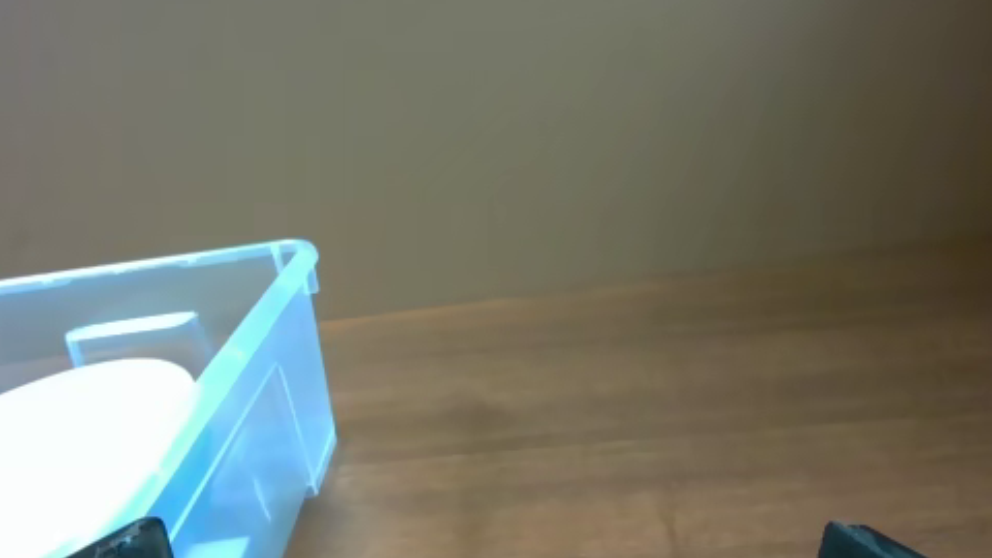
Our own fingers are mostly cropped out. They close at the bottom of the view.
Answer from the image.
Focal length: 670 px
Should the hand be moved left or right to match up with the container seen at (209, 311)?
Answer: left
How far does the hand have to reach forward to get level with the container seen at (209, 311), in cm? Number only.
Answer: 32.4
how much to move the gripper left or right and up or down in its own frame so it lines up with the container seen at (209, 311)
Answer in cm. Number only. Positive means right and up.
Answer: -20.0, -11.2
